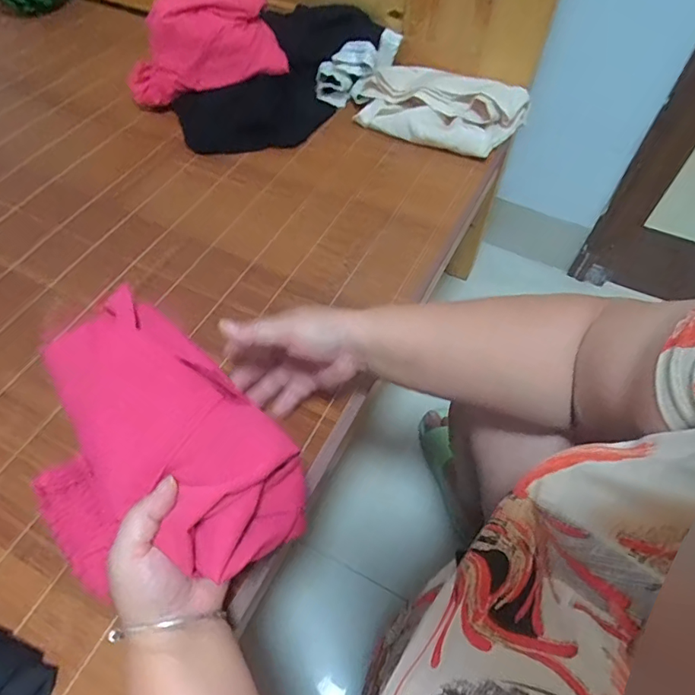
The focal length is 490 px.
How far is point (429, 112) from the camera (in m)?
0.73
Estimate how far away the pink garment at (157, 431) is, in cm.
35.7
